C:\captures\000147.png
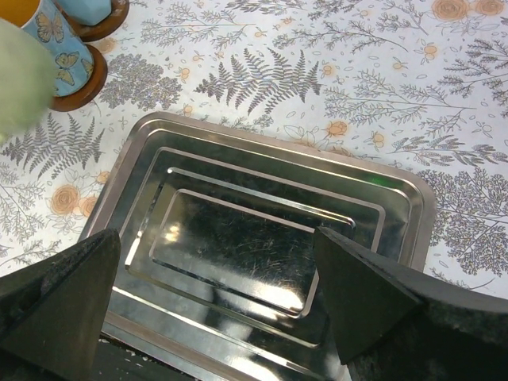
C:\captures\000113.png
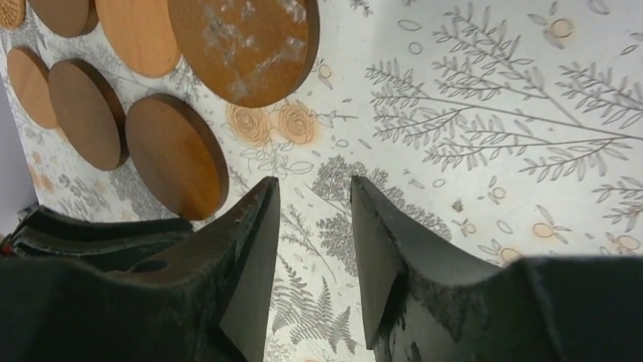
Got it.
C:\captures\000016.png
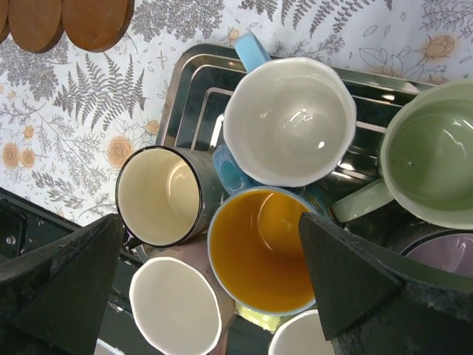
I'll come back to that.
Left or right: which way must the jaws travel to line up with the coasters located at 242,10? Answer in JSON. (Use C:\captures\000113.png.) {"result": "left"}
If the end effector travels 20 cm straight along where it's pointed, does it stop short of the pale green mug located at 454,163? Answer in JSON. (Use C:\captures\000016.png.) {"result": false}
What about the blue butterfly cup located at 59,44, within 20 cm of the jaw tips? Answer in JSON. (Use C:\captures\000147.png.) {"result": false}
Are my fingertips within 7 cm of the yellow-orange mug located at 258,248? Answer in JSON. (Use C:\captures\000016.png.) {"result": false}
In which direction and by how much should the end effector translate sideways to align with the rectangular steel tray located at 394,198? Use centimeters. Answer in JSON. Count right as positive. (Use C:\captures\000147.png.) {"right_cm": 18.0}
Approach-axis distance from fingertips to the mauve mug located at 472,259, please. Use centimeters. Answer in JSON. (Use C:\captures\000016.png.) {"result_cm": 3.0}
